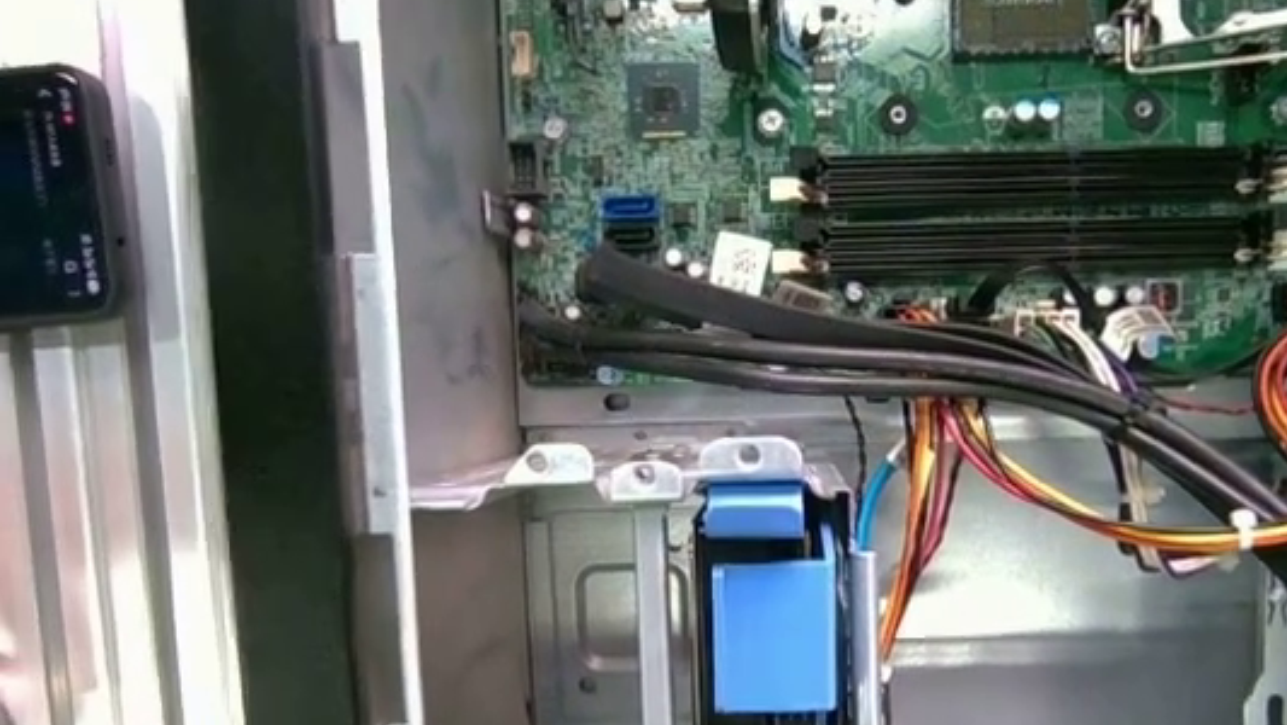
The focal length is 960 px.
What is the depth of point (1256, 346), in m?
0.297
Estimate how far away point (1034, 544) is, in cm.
32.4
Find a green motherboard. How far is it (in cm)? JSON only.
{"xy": [933, 30], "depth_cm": 28.9}
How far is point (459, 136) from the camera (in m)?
0.260
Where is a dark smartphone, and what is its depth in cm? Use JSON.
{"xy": [59, 180], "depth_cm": 30.1}
